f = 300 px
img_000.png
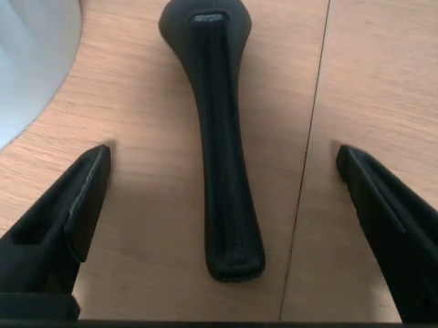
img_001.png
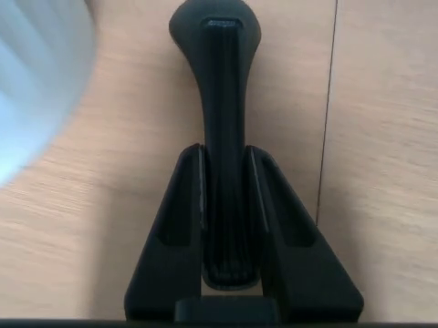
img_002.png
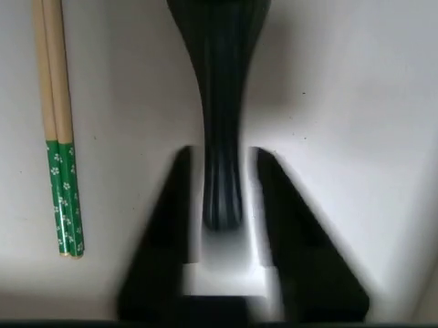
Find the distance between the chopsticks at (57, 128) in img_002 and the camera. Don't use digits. Sixteen centimetres.
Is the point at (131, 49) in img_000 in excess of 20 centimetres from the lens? Nope.
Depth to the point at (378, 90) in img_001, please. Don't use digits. Twenty-one centimetres.
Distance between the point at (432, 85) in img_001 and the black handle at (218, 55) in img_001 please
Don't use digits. Sixteen centimetres.
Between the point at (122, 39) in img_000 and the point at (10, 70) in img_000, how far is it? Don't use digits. Six centimetres.
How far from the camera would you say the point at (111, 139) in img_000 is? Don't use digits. Fifteen centimetres.
